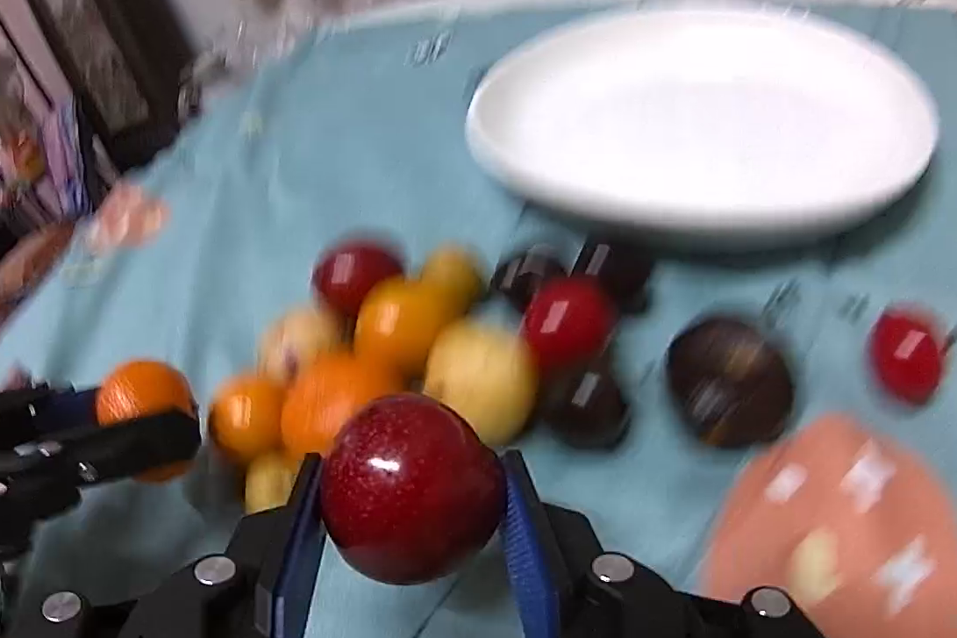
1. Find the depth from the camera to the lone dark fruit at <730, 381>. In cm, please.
approx. 13.7 cm
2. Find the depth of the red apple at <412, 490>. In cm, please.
approx. 9.8 cm
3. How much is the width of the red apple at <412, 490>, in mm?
approx. 38 mm
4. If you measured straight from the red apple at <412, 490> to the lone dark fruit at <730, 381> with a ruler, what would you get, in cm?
approx. 10.0 cm
